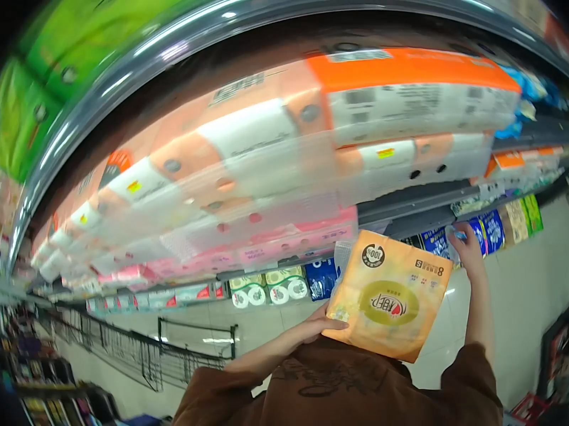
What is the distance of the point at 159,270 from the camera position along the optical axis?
53.2 centimetres

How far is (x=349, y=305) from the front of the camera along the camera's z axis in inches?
17.21

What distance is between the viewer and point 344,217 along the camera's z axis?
0.444 meters

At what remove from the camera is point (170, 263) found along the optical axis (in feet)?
1.660

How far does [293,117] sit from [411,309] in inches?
18.40

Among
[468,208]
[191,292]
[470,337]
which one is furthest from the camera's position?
[191,292]

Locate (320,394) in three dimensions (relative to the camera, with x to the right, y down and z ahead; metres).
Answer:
(0.046, 0.245, 0.216)

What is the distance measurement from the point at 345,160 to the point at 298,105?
0.332 ft

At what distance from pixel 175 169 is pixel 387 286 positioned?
1.495 feet

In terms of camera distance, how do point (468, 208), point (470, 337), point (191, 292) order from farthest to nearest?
point (191, 292) → point (468, 208) → point (470, 337)

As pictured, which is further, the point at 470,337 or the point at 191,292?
the point at 191,292

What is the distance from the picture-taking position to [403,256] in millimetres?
436

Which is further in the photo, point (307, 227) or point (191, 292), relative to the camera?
point (191, 292)

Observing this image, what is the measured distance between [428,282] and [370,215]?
29.0 centimetres

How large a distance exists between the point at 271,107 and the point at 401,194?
0.551 m

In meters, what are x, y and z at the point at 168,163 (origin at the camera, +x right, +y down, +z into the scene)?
(-0.111, -0.049, 0.185)

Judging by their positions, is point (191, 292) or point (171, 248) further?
point (191, 292)

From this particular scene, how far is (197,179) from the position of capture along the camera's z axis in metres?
0.212

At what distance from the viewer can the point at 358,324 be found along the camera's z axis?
0.420 meters

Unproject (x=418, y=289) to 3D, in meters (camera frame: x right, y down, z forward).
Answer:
(0.302, 0.170, 0.404)

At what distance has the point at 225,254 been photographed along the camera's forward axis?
0.491 metres

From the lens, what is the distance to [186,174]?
0.204 m

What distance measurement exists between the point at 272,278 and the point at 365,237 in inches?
31.67
